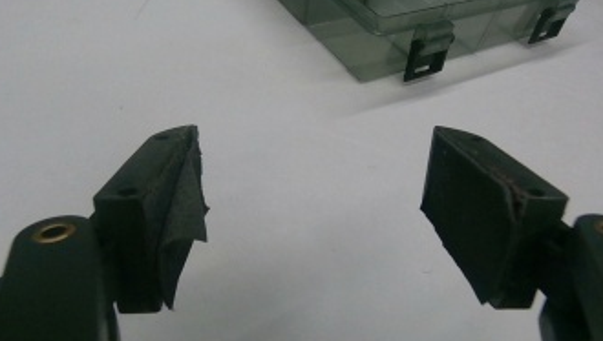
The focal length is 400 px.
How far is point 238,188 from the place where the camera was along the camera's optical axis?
169mm

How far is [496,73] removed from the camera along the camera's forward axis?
0.839 feet

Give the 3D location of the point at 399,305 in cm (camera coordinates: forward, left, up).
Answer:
(14.5, -3.6, -5.0)

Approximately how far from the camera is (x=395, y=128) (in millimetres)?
208

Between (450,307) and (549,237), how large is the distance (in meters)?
0.081

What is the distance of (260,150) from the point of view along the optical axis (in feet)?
0.607

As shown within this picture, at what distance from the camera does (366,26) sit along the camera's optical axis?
20.2cm

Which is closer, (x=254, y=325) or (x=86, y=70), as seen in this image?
(x=254, y=325)

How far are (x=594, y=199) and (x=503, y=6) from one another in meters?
0.124

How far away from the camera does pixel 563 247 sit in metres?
0.076

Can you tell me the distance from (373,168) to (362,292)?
0.206ft

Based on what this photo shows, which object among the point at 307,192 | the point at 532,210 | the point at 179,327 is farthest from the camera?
the point at 307,192

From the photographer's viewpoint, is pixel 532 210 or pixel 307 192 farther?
pixel 307 192

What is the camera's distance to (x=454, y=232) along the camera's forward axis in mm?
96

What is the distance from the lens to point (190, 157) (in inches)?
3.86

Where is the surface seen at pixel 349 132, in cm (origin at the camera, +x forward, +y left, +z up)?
(20.2, -2.4, 1.9)

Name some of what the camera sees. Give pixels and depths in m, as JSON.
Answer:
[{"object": "box", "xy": [428, 8], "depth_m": 0.208}]

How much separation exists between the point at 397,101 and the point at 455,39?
0.061 metres
